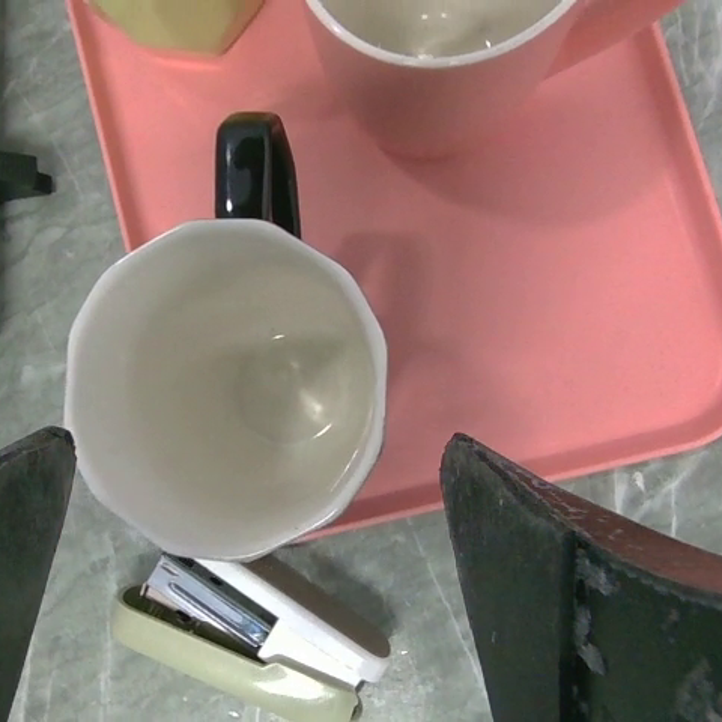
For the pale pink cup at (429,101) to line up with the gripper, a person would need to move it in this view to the left.
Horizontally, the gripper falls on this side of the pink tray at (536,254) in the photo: left
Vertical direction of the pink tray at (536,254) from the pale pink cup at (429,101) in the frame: down
